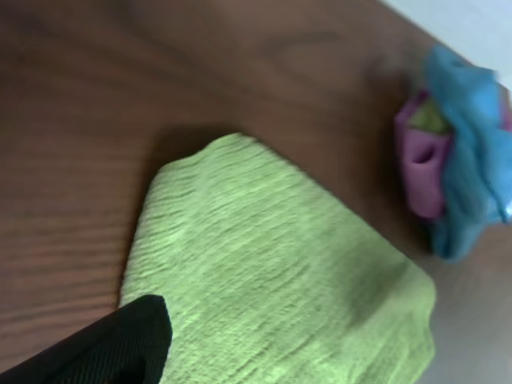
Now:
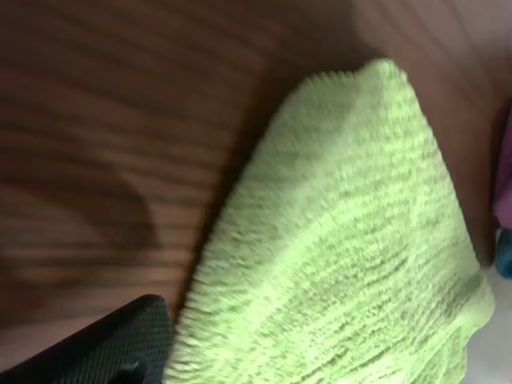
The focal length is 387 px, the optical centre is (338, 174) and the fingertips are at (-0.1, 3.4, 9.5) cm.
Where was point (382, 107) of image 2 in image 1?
[235, 166]
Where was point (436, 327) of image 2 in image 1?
[363, 313]
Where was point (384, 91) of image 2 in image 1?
[232, 156]
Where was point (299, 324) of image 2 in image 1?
[219, 329]
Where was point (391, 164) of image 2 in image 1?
[262, 200]
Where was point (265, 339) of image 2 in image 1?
[190, 344]
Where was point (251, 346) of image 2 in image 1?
[180, 350]
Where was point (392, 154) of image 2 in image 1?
[260, 193]
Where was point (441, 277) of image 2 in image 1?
[359, 272]
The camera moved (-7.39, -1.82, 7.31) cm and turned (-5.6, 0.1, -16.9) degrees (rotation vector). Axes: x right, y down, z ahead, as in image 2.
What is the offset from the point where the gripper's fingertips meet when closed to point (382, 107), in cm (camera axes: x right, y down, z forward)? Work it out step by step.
Same point in image 1: (235, 166)
Lens distortion: small
Without the rotation = (235, 166) rotated by (5.6, -0.1, 16.9) degrees = (246, 98)
Parallax in x = 246 - 382 = -136 px
Pixels from centre = 246 - 338 = -92 px
Depth = (focal length * move right - pixels from centre * move ahead) / parallax = (387 * (-7.39) - (-92) * 7.31) / (-136) = (-2859.93 - (-672.52)) / (-136) = -2187.41 / (-136) = 16.1 cm
Right of the camera = (x - centre x) * depth / focal length = (382 - 338) * 16.1 / 387 = 1.8 cm
Down from the camera = (y - centre y) * depth / focal length = (107 - 174) * 16.1 / 387 = -2.8 cm
Offset = (right, down, depth) - fingertips = (1.8, -2.8, 16.1) - (-0.1, 3.4, 9.5) = (1.9, -6.2, 6.6) cm
Would the fingertips close on that exact spot? no
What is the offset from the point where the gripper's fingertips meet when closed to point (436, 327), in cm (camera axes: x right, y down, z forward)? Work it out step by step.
Same point in image 1: (363, 313)
Lens distortion: small
Without the rotation = (363, 313) rotated by (5.6, -0.1, 16.9) degrees = (327, 273)
Parallax in x = 327 - 436 = -109 px
Pixels from centre = 327 - 338 = -11 px
Depth = (focal length * move right - pixels from centre * move ahead) / parallax = (387 * (-7.39) - (-11) * 7.31) / (-109) = (-2859.93 - (-80.41)) / (-109) = -2779.52 / (-109) = 25.5 cm
Right of the camera ~ 6.6 cm
Down from the camera ~ 10.2 cm
Offset = (right, down, depth) - fingertips = (6.6, 10.2, 25.5) - (-0.1, 3.4, 9.5) = (6.7, 6.8, 16.0) cm
Would the fingertips close on that exact spot? no
